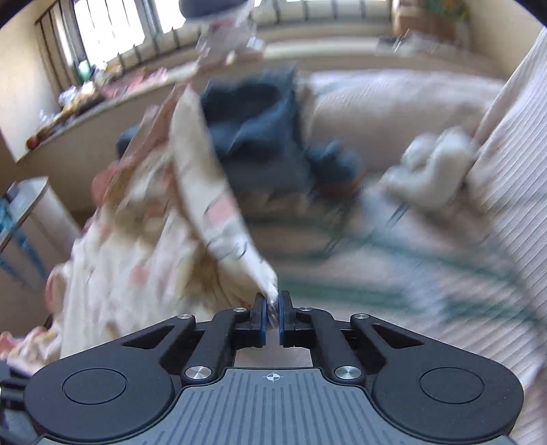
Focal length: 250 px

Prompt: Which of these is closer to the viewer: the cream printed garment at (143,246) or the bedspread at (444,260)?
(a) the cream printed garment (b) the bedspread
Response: (b) the bedspread

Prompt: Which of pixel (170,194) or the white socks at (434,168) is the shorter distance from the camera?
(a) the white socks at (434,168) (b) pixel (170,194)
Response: (a) the white socks at (434,168)

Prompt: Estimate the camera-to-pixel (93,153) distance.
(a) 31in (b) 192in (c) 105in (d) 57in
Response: (a) 31in

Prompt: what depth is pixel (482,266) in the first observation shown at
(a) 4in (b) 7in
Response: (b) 7in

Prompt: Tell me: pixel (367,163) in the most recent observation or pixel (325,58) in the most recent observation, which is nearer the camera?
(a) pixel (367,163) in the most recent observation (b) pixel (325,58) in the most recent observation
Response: (a) pixel (367,163) in the most recent observation

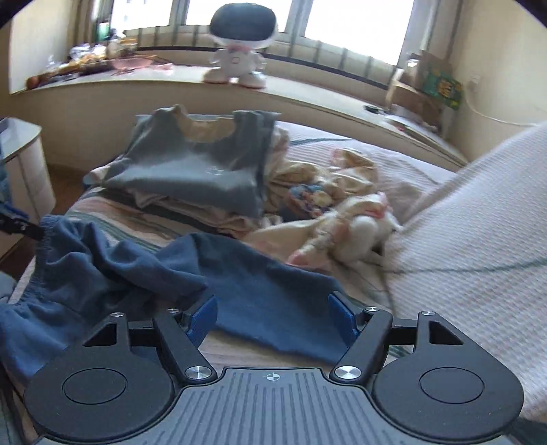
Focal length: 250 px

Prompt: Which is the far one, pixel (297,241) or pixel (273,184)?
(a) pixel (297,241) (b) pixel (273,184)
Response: (b) pixel (273,184)

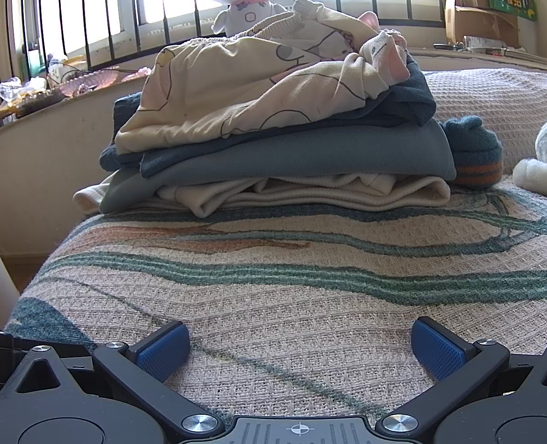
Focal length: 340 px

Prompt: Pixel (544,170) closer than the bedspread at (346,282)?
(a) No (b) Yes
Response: (a) No

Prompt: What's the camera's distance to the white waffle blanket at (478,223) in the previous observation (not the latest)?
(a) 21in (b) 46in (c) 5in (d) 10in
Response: (d) 10in

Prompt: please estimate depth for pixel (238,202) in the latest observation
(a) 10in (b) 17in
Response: (a) 10in

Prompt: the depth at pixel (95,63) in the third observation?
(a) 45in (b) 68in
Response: (a) 45in

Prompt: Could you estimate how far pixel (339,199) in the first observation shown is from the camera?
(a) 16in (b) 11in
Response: (b) 11in

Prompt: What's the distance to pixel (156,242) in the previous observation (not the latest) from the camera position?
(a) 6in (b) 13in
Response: (b) 13in

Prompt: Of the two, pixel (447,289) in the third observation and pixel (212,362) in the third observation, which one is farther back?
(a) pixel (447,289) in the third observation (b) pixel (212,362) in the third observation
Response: (a) pixel (447,289) in the third observation

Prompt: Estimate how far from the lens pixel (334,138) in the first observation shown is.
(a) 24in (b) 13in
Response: (b) 13in

